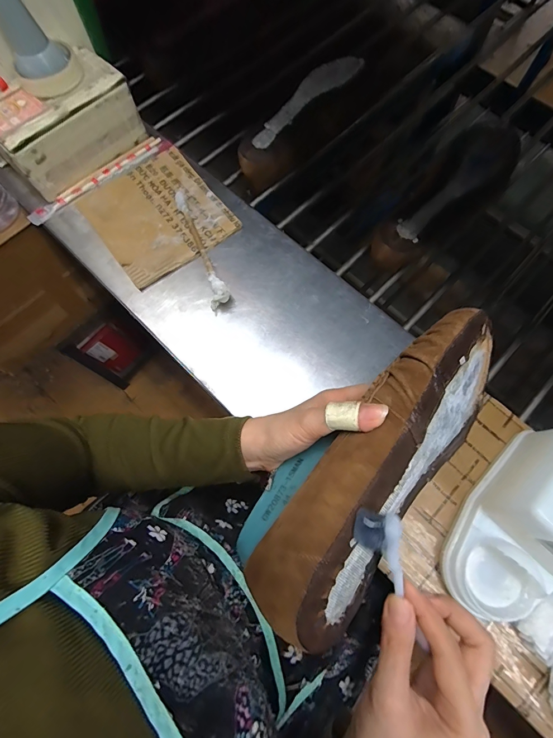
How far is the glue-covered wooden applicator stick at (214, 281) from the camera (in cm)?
46.4
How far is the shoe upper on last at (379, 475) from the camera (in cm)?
25.0
